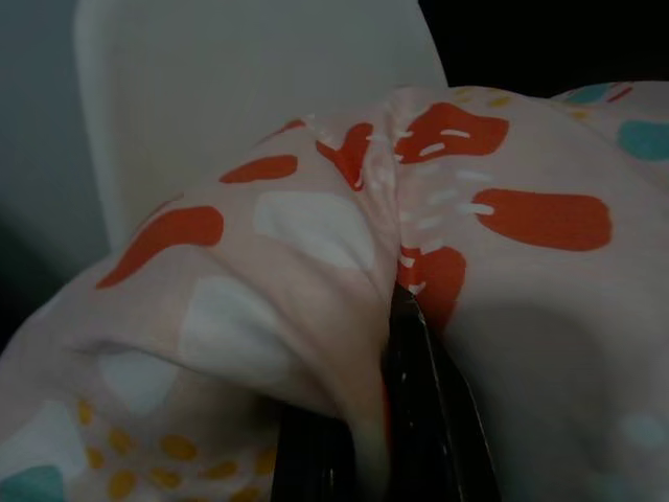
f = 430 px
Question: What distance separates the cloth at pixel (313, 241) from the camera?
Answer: Roughly 81mm from the viewpoint.

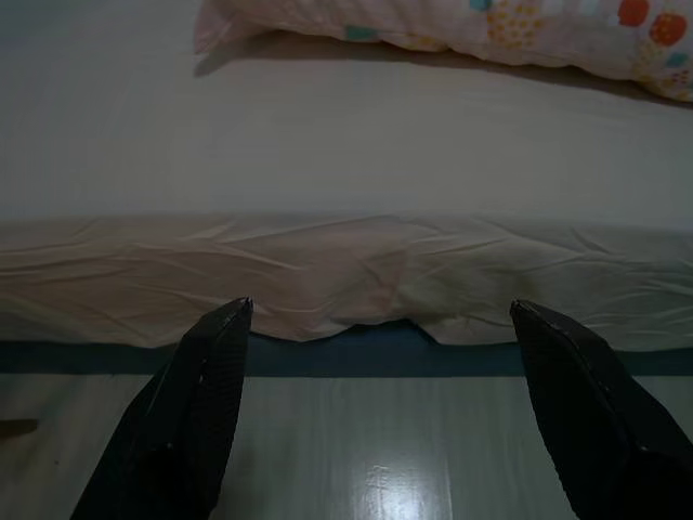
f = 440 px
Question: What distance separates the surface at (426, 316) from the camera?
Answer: Roughly 502mm from the viewpoint.

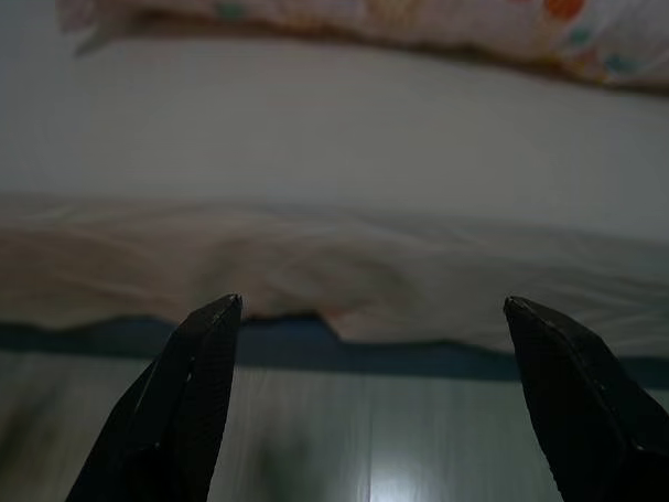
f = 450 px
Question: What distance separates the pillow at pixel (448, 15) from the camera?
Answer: Roughly 410mm from the viewpoint.

